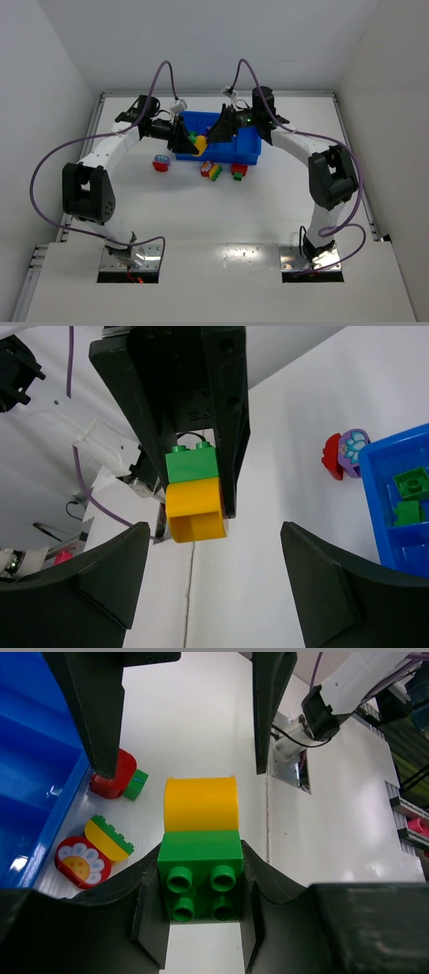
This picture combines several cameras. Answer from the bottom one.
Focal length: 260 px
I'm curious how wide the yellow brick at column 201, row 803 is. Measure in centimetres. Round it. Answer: 3 centimetres
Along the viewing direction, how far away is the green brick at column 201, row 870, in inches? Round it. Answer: 4 inches
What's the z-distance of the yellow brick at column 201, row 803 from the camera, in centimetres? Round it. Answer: 12 centimetres
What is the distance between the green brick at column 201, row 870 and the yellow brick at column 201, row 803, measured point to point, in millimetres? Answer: 29 millimetres
